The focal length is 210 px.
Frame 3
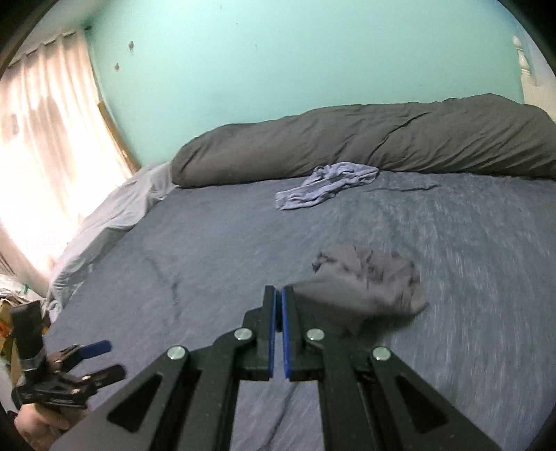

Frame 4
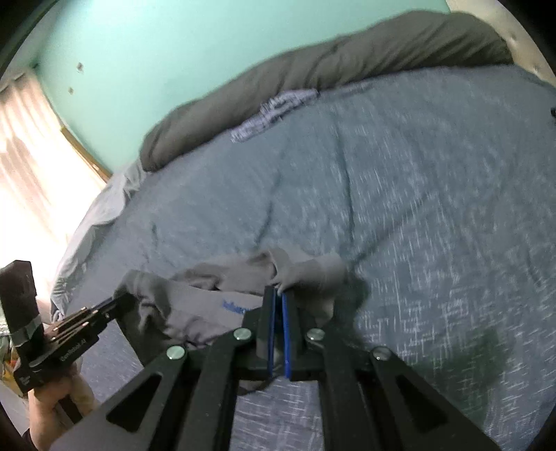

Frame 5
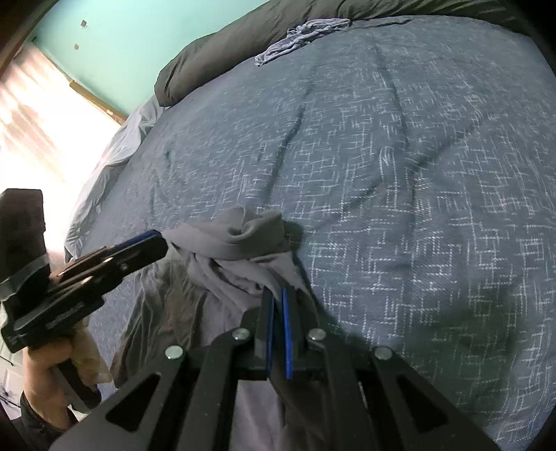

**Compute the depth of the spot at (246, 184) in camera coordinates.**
About 202 mm.

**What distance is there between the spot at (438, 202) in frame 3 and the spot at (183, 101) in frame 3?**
About 1378 mm.

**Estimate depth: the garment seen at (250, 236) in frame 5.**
About 129 mm.

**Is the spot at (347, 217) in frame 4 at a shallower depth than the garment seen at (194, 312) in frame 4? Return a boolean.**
False

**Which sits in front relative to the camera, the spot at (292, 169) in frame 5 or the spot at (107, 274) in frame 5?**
The spot at (107, 274) in frame 5.

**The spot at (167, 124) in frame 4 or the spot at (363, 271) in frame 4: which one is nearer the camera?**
The spot at (363, 271) in frame 4.

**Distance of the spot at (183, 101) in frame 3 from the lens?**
About 1025 mm.

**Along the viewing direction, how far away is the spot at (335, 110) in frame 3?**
About 639 mm.

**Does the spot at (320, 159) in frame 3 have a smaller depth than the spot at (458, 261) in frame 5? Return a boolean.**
False

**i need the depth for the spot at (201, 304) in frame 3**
About 409 mm.

